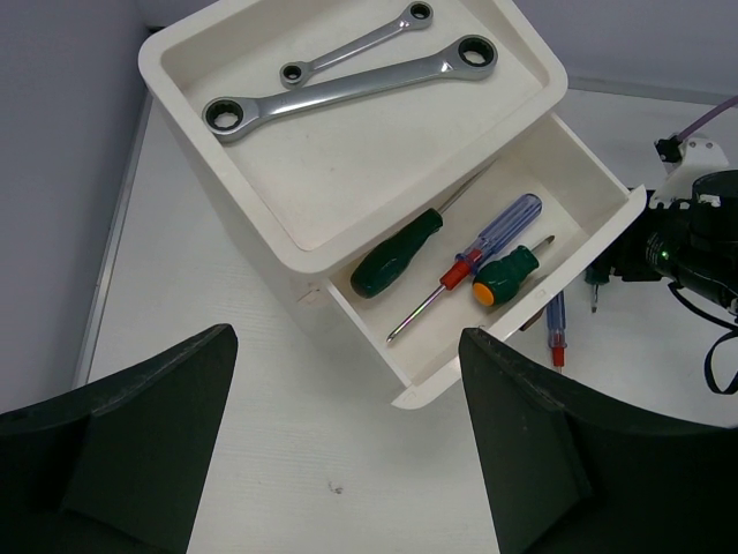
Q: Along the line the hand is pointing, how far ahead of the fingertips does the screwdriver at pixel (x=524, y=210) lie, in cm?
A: 22.0 centimeters
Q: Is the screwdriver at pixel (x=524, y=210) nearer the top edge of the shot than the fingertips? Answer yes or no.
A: yes
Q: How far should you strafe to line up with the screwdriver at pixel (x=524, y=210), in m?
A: right by 0.144 meters
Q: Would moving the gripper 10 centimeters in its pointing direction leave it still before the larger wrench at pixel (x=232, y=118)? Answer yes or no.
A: yes
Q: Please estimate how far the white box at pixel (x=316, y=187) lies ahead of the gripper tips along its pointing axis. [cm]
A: 17.3 centimeters
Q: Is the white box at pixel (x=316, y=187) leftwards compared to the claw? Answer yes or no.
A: yes
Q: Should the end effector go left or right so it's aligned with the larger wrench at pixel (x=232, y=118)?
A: left
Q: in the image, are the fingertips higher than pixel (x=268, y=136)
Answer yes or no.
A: no
